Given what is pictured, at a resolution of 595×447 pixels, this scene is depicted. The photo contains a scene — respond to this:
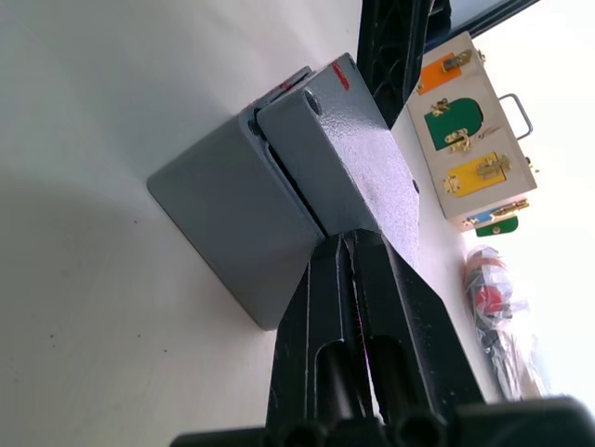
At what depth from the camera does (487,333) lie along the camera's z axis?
0.423 m

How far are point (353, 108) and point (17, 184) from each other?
96 millimetres

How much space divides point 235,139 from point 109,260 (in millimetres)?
44

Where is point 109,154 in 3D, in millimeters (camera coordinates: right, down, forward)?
(-53, -19, 100)

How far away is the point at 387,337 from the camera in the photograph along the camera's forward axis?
0.060 metres

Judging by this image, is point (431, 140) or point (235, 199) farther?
point (431, 140)

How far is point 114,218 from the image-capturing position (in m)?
0.096

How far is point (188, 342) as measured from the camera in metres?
0.102

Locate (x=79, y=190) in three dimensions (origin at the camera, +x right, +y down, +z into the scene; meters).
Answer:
(-0.055, -0.008, 0.090)

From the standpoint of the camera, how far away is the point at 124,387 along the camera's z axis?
0.085 metres

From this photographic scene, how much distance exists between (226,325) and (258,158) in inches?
2.14

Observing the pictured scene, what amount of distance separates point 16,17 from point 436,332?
0.121 metres

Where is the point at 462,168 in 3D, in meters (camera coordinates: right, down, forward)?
(0.217, -0.073, 0.496)

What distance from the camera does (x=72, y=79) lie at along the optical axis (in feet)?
0.323

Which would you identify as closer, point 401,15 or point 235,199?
point 235,199

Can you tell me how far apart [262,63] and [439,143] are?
0.384 meters

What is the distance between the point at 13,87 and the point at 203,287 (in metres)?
0.070

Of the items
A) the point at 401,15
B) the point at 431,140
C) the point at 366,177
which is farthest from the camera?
the point at 431,140

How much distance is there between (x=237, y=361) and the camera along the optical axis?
115 mm

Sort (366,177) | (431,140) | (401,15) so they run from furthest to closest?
(431,140)
(401,15)
(366,177)

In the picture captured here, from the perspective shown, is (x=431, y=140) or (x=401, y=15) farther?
(x=431, y=140)

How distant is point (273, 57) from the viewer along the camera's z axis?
0.714 feet

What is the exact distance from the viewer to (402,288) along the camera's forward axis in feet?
0.225
